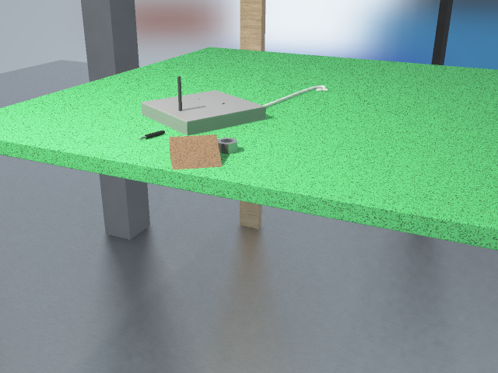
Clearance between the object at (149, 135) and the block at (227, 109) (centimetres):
2.8 centimetres
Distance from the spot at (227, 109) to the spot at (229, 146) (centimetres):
17.8 centimetres
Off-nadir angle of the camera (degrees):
67°
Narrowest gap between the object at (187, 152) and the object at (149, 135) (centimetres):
10.0 centimetres
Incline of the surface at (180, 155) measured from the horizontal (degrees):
29°
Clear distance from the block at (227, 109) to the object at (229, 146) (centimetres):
9.2 centimetres
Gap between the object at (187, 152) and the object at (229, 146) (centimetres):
0.6 centimetres
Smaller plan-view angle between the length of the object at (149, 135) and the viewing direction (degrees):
41°
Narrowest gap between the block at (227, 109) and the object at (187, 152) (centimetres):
10.6 centimetres
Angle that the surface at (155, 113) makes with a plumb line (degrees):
1°
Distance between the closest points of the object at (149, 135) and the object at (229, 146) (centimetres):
12.5 centimetres
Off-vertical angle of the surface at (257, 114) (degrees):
0°
